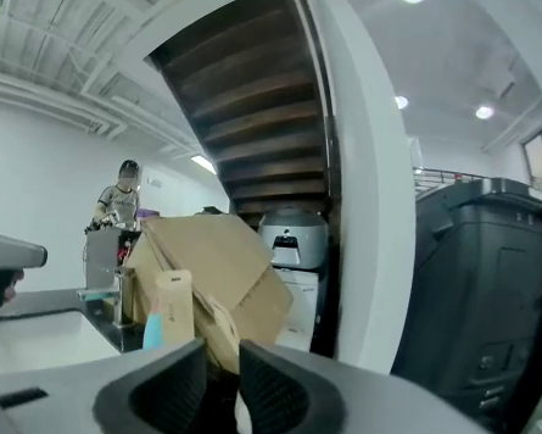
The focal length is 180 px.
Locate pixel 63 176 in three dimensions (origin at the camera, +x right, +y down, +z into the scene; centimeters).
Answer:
(-234.8, -63.2, 133.3)

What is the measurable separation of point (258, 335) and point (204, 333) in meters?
0.153

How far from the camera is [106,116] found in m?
1.521

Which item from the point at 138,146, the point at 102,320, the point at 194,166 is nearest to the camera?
the point at 102,320

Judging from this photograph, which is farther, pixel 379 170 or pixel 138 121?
pixel 138 121

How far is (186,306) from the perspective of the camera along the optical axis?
0.670ft

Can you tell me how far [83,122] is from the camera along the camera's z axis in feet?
4.760

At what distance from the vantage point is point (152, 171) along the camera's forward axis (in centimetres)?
253.4

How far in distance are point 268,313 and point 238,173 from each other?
1889 mm

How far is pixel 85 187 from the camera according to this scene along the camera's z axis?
5.249ft

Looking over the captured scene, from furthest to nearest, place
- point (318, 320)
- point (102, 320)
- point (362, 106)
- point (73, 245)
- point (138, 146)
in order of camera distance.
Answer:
point (138, 146) → point (73, 245) → point (318, 320) → point (362, 106) → point (102, 320)

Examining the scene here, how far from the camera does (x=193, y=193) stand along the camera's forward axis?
10.982ft

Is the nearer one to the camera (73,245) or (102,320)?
(102,320)

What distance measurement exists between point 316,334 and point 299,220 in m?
0.798

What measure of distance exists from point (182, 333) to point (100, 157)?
9.150 ft

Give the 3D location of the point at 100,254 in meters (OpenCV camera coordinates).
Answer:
(-0.909, 0.169, 0.709)

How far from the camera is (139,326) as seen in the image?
372 millimetres

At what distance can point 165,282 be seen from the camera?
0.622ft

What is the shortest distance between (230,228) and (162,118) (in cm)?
212.9

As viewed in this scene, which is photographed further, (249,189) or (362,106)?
(249,189)

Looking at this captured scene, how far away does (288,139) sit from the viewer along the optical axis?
179.4 centimetres

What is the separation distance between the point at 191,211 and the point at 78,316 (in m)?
3.130

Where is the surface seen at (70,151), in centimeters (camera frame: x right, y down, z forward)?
(-231.3, -94.6, 138.9)
